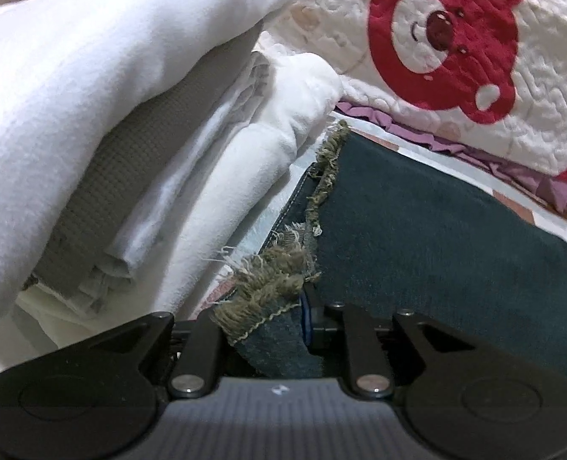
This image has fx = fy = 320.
Estimate the camera's range to pixel (482,1).
[1] 0.487 metres
[2] 0.268 metres
[2] 0.268 metres
Estimate the distance between the camera and pixel (386,57).
[1] 0.361 metres
[2] 0.167 metres
[1] 0.361 metres
So how far away from us is pixel (400,109) in this picture?
[1] 0.669 metres
[2] 0.390 metres
[3] 1.148 metres
[2] 0.390 metres
